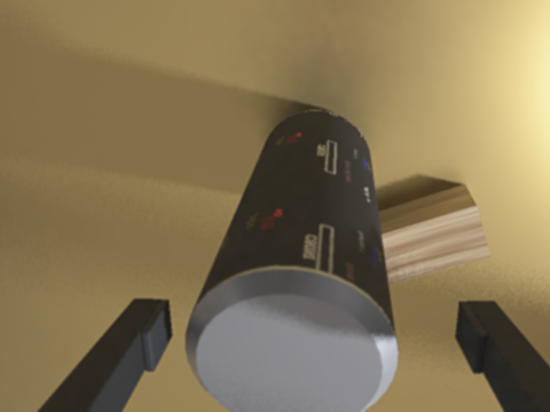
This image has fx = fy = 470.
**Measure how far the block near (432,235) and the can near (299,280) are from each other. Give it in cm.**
Approximately 13.2 centimeters.

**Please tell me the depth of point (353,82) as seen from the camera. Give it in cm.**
Its depth is about 21.2 centimeters.

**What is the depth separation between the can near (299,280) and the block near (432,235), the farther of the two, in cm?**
11.2 centimeters farther.

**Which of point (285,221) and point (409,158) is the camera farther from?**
Point (409,158), it's more distant.

